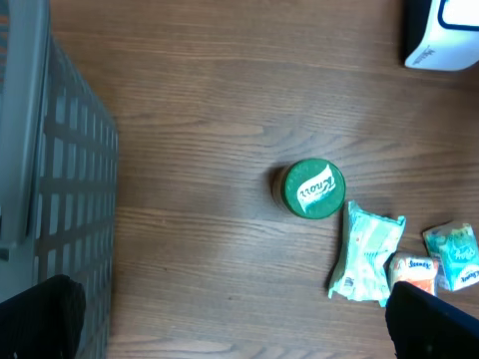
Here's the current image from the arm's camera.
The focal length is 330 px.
Which direction, left or right, do you sweep the green-lidded jar at (308, 184) to get it closer to the gripper, as the camera sees it? left
If grasping right here misses the green-lidded jar at (308, 184), should the retry be further to the left or right in the camera view? right
